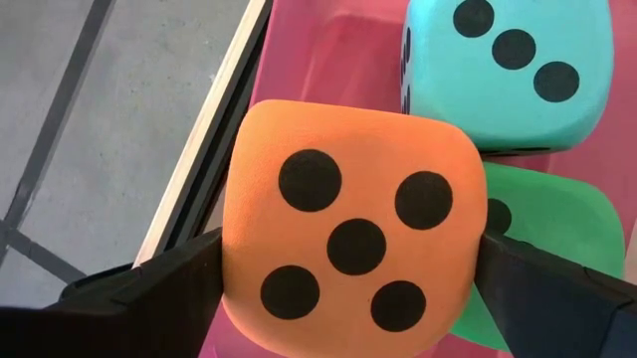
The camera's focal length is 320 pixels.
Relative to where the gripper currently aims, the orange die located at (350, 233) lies 0 centimetres left and 1 centimetre up.
